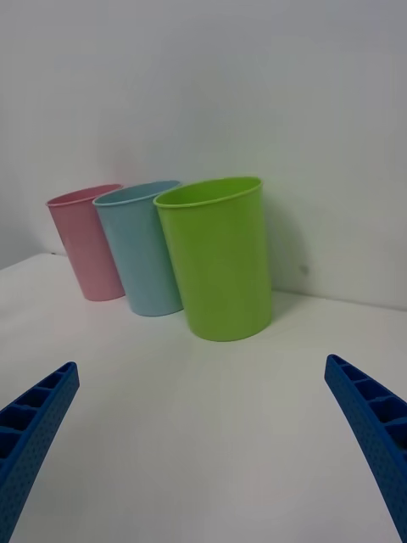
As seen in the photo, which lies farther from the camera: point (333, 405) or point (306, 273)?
Point (306, 273).
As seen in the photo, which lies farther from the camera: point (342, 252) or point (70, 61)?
Point (70, 61).
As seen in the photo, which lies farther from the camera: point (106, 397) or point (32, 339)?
Point (32, 339).
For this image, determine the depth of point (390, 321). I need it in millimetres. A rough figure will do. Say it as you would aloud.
Four hundred eighty-eight millimetres.
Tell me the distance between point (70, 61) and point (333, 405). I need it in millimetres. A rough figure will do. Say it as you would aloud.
Eight hundred five millimetres.
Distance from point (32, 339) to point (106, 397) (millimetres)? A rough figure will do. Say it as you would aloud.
Two hundred seventy-one millimetres.
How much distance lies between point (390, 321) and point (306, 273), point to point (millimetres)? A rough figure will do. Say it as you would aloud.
One hundred fifty-two millimetres.
